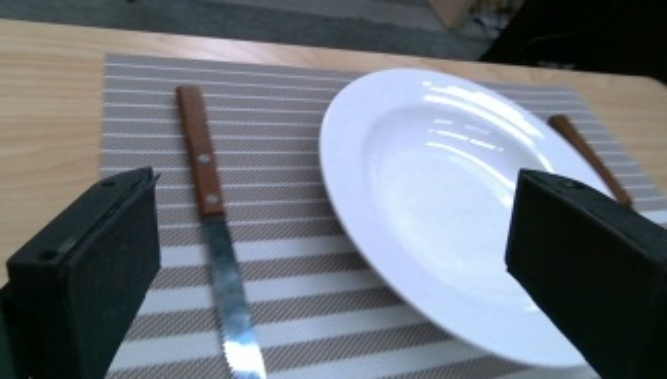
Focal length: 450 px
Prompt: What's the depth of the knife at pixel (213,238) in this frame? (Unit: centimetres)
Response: 23.0 cm

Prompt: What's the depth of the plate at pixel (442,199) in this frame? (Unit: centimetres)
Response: 30.0 cm

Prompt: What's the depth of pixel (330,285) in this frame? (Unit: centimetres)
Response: 24.2 cm

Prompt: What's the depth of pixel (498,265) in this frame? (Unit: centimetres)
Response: 28.3 cm

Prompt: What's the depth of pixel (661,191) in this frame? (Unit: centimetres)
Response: 41.8 cm

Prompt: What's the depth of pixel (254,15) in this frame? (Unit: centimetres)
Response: 154.7 cm

